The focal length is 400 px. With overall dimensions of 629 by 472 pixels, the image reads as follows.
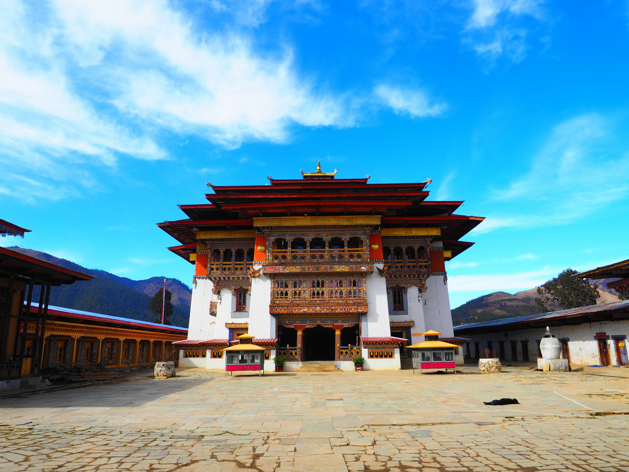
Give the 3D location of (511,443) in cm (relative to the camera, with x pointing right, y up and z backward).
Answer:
(327, -345, -662)

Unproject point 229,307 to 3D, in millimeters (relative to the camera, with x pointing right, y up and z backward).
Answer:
(-6454, -5457, -30344)

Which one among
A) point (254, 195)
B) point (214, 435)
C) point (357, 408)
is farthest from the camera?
point (254, 195)

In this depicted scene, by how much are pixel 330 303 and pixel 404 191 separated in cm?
986

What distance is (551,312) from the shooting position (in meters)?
33.5

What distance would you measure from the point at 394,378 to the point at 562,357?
14200 mm

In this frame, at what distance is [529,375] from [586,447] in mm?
14761

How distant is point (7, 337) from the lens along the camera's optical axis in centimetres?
1636

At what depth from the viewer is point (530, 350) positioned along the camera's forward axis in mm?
30734

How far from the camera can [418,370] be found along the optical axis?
2417cm

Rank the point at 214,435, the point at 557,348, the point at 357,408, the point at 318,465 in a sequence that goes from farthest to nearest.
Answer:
1. the point at 557,348
2. the point at 357,408
3. the point at 214,435
4. the point at 318,465

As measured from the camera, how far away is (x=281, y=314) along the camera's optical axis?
26672mm

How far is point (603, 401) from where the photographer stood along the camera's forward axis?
1066 cm

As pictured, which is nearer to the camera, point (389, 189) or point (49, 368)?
point (49, 368)

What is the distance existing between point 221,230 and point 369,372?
15.3 metres

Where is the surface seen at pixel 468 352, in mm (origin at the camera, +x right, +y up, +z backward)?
(16670, -12602, -43031)

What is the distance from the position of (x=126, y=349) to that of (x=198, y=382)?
49.1 feet

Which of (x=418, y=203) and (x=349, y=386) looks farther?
(x=418, y=203)

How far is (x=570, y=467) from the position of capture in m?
5.36

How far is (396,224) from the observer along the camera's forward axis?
3097cm

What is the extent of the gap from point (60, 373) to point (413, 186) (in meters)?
26.3

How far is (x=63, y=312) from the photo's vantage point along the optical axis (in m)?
23.1

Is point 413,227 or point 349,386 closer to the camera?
point 349,386
